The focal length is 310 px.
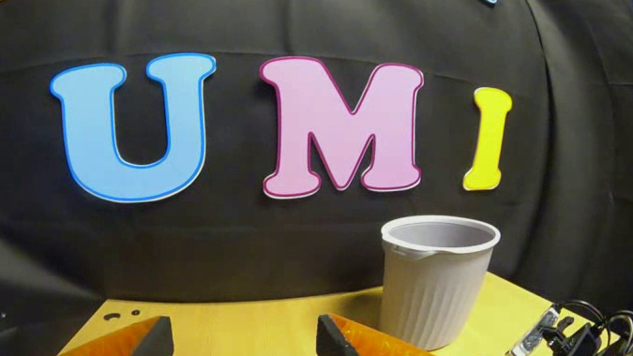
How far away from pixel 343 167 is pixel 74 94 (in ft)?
1.657

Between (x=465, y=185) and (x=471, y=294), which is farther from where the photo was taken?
(x=465, y=185)

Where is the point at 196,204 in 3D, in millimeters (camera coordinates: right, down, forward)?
(-206, 53, 485)

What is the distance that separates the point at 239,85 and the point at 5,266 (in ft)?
2.330

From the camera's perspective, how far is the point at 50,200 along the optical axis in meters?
0.394

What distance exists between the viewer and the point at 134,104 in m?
0.417

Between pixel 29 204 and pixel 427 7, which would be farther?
pixel 427 7

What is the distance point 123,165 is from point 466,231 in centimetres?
64.2

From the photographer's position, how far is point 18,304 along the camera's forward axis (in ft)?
1.281

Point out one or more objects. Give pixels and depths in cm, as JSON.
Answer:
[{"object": "bin", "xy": [436, 282], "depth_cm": 40.8}]

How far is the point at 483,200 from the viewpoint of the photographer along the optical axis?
64.6 cm

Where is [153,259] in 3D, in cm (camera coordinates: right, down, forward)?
(-30.0, 17.7, 48.4)

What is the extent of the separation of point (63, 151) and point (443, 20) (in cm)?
84.7

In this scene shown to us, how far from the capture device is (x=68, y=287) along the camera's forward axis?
17.34 inches

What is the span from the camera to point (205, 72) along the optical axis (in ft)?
1.448

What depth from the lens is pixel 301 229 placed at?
553 millimetres

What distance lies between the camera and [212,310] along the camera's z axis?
0.535 meters
